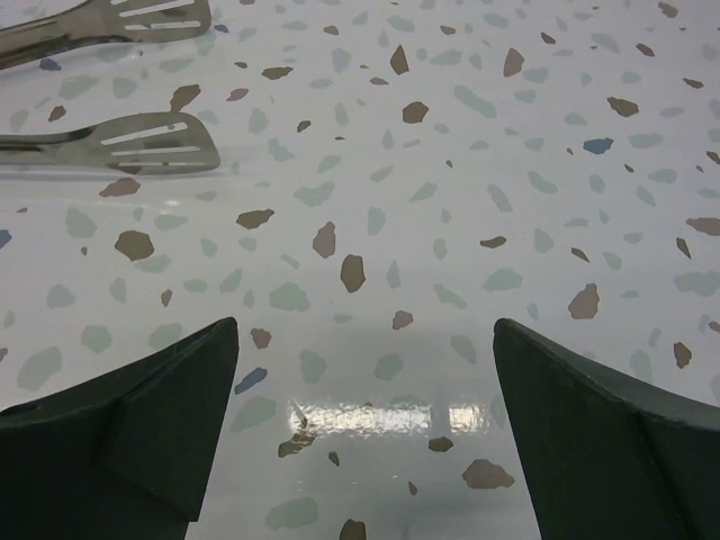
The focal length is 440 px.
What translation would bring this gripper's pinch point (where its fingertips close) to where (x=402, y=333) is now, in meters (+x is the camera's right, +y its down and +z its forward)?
(0.017, 0.009, 0.059)

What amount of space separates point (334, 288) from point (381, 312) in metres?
0.03

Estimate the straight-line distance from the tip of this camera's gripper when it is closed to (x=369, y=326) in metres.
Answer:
0.06

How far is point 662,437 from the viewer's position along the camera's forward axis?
0.07 m

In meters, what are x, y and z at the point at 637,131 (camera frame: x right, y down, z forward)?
(0.163, -0.089, 0.266)

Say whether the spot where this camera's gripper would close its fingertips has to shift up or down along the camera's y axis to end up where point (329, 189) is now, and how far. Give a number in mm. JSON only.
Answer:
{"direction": "up", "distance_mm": 65}

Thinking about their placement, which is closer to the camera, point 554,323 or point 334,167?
point 554,323

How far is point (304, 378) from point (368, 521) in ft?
0.21

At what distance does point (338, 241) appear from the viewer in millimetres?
228

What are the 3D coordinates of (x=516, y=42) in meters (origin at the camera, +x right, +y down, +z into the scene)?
(0.100, -0.158, 0.296)

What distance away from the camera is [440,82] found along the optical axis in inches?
10.94

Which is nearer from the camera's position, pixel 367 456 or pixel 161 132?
pixel 367 456

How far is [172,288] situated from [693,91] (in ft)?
1.10

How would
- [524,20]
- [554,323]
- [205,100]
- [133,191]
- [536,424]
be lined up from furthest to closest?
[524,20] → [205,100] → [133,191] → [554,323] → [536,424]

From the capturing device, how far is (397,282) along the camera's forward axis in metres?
0.22

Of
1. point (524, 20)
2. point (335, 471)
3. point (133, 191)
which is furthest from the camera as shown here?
point (524, 20)

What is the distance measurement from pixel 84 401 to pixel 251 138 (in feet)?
0.67

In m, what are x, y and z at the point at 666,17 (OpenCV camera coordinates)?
(0.212, -0.184, 0.311)

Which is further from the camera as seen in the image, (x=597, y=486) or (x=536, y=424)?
(x=536, y=424)

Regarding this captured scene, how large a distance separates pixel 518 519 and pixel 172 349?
151 millimetres

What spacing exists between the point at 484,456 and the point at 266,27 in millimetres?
291

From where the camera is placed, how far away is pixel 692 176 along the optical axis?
0.830 feet

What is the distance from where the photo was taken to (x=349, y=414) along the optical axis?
0.632 feet

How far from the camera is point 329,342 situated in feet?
0.68

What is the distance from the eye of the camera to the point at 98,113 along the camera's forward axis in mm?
260

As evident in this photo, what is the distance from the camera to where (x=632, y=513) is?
7.3 centimetres

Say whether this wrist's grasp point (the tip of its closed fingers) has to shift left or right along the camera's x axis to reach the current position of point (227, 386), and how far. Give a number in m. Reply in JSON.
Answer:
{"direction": "left", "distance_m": 0.043}
